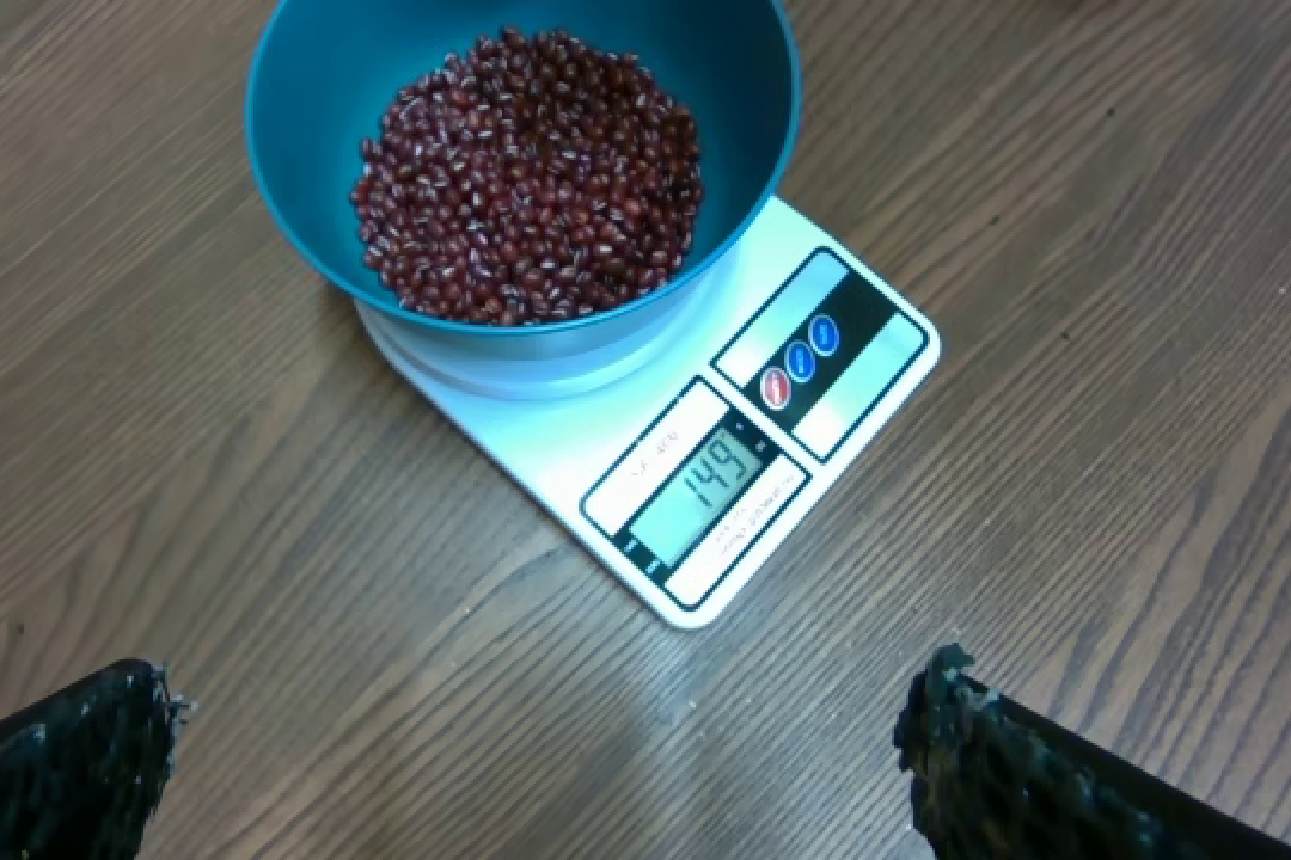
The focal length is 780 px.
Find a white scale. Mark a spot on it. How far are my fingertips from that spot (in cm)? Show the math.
Where the fingertips would meet: pixel (540, 707), depth ≈ 9.5 cm
White scale: pixel (680, 457), depth ≈ 28.0 cm
Ahead = object depth − fingertip depth = 28.0 − 9.5 = 18.5 cm
Right of the fingertips ≈ 4.8 cm
Down from the fingertips ≈ -2.5 cm
Distance = √(ahead² + right² + down²) = √(18.5² + 4.8² + (-2.5)²) = 19.3 cm
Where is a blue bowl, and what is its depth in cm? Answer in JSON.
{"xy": [345, 48], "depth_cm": 27.3}
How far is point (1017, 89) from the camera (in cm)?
34.0
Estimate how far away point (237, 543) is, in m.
0.300
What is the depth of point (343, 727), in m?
0.278
